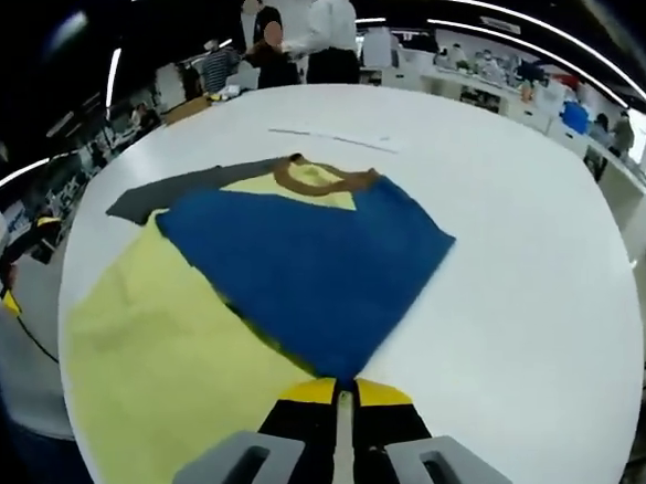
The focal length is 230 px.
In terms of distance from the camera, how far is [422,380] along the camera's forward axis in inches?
4.35

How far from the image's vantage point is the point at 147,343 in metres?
0.14

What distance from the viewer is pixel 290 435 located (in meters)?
0.05

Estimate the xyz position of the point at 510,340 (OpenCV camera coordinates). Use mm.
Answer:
(130, 65, 113)

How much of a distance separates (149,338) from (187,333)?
4.5 cm

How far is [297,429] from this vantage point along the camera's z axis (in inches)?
2.29

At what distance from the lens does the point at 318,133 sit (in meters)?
0.39

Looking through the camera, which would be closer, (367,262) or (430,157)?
(367,262)

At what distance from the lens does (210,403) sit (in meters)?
0.11

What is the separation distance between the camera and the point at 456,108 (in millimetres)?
527

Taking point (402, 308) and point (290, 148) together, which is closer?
point (402, 308)

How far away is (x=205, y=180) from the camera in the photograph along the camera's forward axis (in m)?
0.32

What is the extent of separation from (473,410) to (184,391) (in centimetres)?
18.8

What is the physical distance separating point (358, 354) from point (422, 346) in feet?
0.14

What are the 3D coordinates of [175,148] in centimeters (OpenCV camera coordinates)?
(-43.9, -28.9, 55.5)

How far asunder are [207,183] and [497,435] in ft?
1.36

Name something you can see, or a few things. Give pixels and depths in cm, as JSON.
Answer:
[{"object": "blue sleeve", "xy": [307, 267], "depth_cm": 17.0}]

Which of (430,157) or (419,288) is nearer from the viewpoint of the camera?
(419,288)
